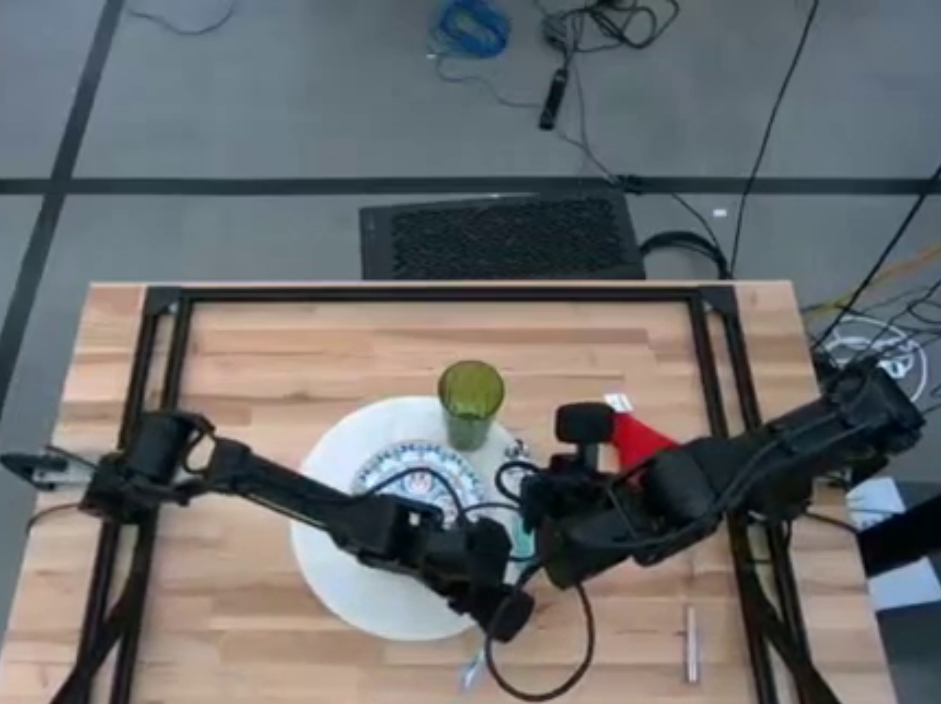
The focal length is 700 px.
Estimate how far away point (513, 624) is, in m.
0.790
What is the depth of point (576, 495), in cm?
68.7
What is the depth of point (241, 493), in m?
0.687
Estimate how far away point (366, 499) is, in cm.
74.9
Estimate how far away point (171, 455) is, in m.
0.704
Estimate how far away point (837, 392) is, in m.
0.613
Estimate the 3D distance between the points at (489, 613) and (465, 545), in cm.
13.2
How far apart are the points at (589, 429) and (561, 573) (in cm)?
16.6
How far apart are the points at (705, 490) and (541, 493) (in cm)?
16.4
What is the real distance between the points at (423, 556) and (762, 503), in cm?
46.6
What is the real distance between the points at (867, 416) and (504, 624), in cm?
42.4
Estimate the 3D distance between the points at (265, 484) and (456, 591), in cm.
27.4
